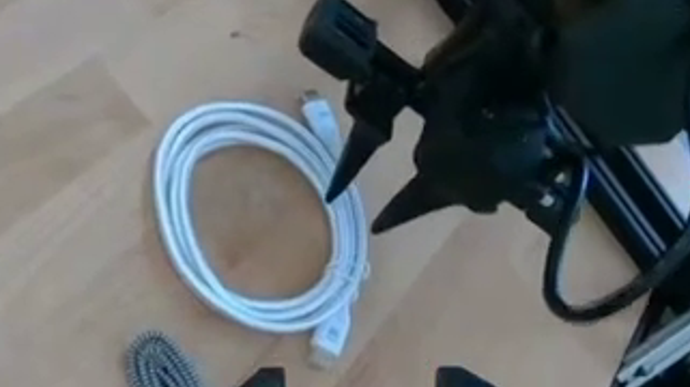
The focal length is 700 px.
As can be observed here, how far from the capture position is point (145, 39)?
0.419 meters

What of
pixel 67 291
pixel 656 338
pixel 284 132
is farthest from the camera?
pixel 656 338

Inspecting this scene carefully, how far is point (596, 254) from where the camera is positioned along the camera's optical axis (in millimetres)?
604

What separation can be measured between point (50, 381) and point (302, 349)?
145 millimetres

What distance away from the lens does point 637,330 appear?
60.2 centimetres

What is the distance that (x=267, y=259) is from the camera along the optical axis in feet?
1.358

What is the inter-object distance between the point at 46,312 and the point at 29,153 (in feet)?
0.276

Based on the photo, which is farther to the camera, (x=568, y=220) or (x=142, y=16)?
(x=142, y=16)

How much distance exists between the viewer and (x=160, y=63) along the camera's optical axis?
419mm

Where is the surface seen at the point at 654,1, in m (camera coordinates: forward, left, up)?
(0.256, -0.106, 0.065)

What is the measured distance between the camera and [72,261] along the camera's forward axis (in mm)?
346

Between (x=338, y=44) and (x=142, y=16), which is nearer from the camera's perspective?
(x=338, y=44)

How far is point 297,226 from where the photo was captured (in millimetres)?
435

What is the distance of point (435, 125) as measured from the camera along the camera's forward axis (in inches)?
13.84

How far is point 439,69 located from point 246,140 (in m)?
0.129

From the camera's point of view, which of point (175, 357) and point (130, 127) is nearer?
point (175, 357)

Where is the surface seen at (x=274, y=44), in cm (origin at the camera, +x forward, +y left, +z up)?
(47.7, 4.9, 9.9)

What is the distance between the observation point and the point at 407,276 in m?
0.473

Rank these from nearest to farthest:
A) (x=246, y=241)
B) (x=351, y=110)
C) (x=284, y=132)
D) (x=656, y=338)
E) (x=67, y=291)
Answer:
1. (x=67, y=291)
2. (x=351, y=110)
3. (x=246, y=241)
4. (x=284, y=132)
5. (x=656, y=338)

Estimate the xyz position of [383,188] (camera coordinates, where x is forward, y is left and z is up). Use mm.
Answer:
(489, -26, 3)

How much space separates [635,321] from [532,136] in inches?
13.54

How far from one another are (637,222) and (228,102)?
0.387 m

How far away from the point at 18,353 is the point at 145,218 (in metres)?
0.099
